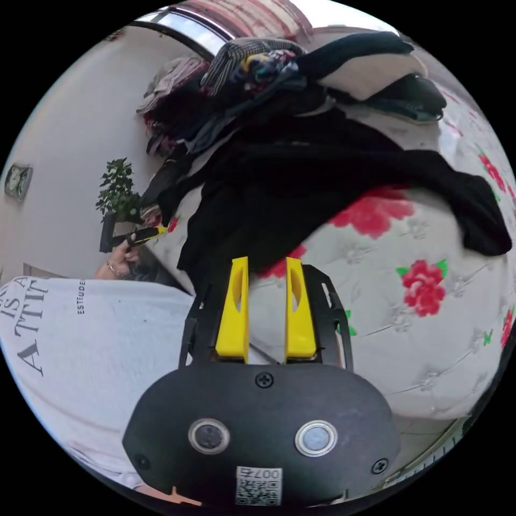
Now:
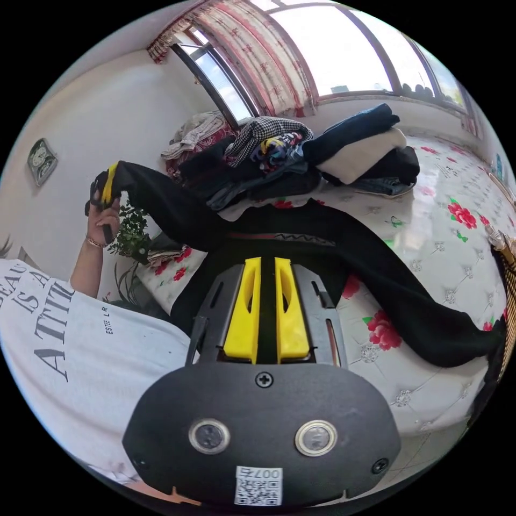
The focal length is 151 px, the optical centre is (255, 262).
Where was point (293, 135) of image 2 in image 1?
[283, 52]
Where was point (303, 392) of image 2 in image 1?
on the gripper
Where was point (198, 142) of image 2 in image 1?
[174, 86]
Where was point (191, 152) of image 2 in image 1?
[167, 96]
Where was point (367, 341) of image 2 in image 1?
[400, 302]
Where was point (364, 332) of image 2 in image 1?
[397, 289]
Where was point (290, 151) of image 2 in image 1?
[281, 67]
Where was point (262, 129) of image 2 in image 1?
[240, 48]
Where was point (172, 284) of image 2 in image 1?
[167, 238]
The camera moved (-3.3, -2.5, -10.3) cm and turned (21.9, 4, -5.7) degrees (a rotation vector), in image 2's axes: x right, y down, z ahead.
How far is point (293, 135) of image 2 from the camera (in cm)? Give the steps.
Match in image 1: (283, 52)
Lens distortion: too large to triangulate
Depth ~ 58.5 cm
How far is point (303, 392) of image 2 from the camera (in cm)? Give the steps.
Match in image 1: it moves with the camera, so can't triangulate
Depth ~ 3.9 cm
